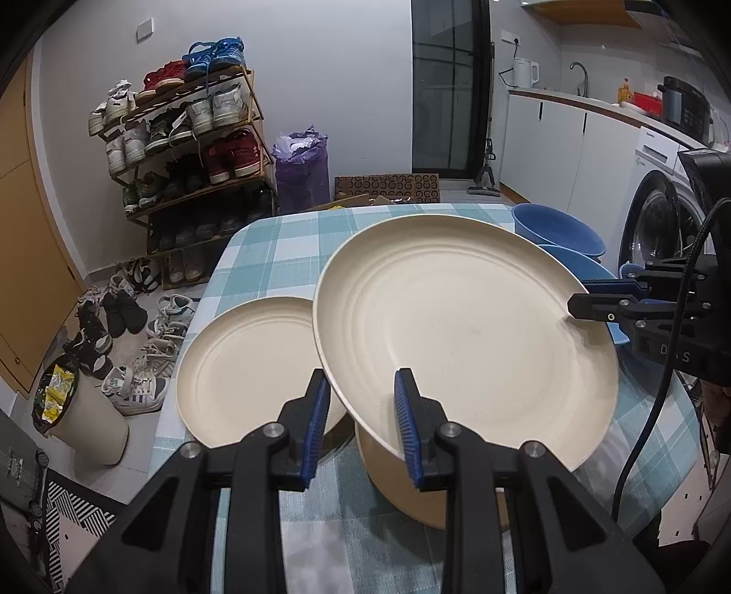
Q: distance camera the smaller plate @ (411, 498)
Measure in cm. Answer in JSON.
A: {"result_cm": 15.8}
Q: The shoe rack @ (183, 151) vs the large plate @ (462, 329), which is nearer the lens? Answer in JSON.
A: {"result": "large plate"}
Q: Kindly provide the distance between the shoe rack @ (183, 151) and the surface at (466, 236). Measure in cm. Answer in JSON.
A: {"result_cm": 120.2}
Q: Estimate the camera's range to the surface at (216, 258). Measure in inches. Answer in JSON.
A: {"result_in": 48.2}
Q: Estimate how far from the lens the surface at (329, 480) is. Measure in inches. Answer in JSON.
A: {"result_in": 7.7}
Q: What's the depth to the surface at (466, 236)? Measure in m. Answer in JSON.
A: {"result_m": 0.209}
